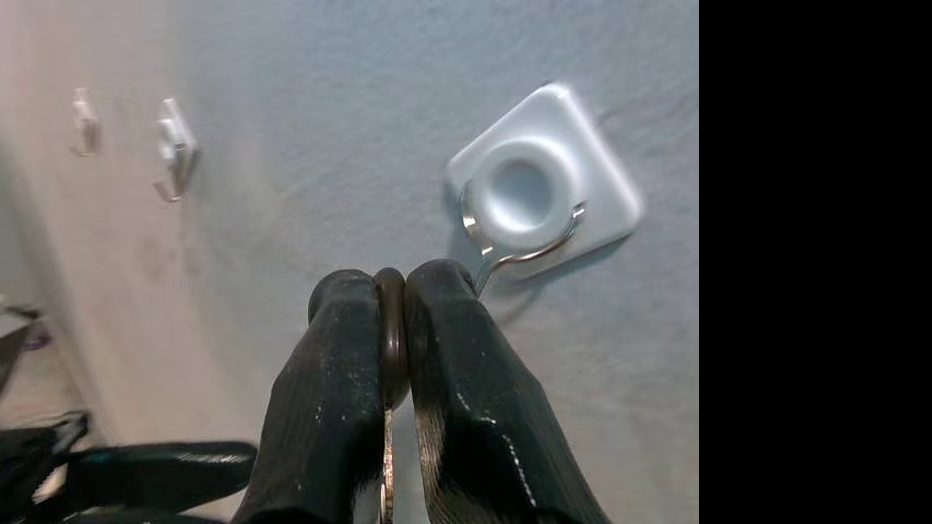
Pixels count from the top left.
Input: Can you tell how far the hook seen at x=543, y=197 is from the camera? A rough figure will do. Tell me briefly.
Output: Roughly 112 mm from the viewpoint.
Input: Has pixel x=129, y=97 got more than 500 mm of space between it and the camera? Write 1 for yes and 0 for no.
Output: 0
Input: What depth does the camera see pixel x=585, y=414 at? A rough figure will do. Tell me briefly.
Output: That's 125 mm.
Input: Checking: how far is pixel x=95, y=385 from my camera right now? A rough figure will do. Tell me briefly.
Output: 908 mm.
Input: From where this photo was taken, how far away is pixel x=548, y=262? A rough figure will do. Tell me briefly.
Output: It's roughly 118 mm from the lens.
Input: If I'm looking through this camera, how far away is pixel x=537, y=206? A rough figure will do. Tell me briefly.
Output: I'd say 113 mm.
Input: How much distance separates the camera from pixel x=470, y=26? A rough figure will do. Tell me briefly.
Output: About 114 mm.
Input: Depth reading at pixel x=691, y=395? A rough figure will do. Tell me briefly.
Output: Approximately 103 mm.
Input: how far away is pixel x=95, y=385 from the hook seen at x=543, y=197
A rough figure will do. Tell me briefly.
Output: I get 1025 mm.
